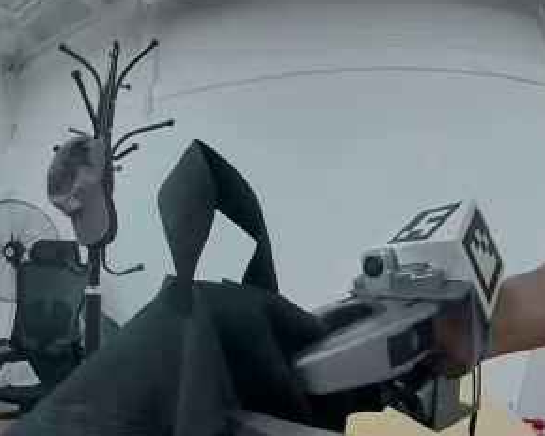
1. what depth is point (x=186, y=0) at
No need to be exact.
Roughly 6 ft.
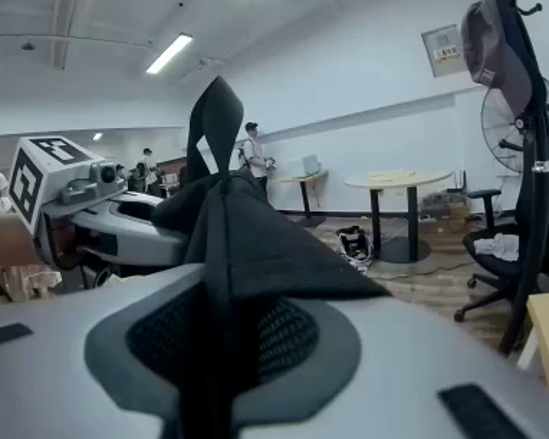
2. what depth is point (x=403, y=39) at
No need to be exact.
Roughly 6 ft.
